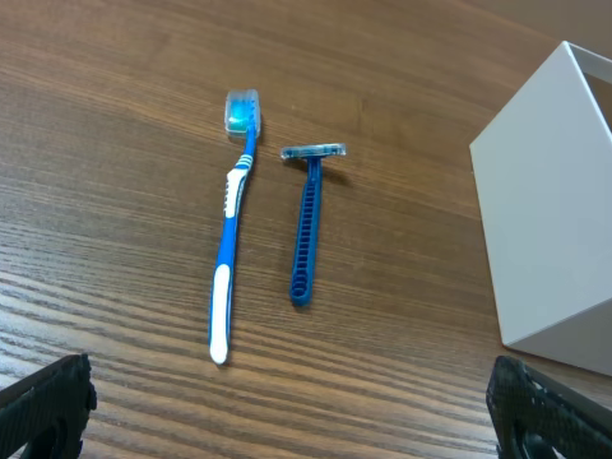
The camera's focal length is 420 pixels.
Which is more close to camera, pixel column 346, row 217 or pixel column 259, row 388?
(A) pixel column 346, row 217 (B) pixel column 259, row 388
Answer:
B
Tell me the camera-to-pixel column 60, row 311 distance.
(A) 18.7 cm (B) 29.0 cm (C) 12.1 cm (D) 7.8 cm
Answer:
A
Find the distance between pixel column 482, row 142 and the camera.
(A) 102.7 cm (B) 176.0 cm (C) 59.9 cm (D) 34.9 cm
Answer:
D
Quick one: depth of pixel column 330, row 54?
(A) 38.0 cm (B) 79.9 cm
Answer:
A
